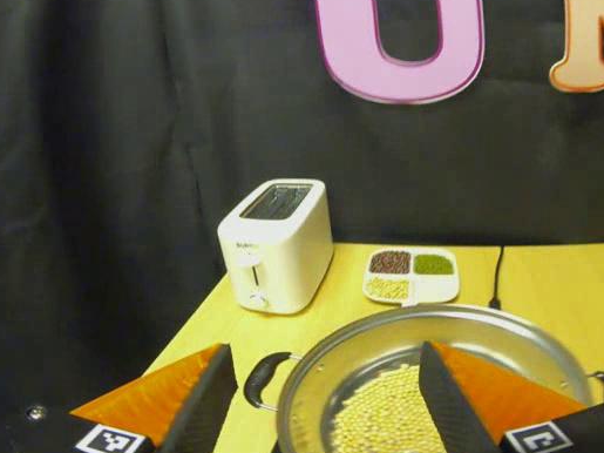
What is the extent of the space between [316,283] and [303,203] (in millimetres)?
146

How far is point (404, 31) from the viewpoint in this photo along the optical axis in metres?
0.483

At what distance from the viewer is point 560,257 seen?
0.560 meters

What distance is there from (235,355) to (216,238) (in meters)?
0.343

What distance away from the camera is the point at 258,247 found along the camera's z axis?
0.500m

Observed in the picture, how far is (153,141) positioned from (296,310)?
0.429 meters

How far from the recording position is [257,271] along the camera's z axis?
523mm

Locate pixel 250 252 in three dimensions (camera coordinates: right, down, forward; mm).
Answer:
(-71, 42, 509)

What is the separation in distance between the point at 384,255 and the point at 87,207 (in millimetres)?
526

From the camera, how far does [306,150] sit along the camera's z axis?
0.643 m

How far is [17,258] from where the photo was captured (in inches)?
17.89

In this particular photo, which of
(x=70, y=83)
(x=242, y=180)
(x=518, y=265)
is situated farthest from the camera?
(x=242, y=180)

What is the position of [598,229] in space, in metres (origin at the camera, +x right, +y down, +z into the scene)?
(0.543, 0.023, 0.534)

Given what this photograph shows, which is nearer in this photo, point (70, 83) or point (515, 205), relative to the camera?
point (70, 83)

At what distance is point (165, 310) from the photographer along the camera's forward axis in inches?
28.95

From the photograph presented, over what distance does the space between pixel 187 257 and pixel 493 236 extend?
0.602 metres

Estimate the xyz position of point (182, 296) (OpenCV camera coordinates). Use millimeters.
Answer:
(-255, 173, 763)

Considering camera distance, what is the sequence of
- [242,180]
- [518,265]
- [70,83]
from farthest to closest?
[242,180], [518,265], [70,83]

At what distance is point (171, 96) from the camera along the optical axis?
0.655 m

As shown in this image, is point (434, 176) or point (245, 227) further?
point (434, 176)

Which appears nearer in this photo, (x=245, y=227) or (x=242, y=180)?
(x=245, y=227)

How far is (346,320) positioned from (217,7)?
2.100 ft

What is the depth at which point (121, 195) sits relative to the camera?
619mm
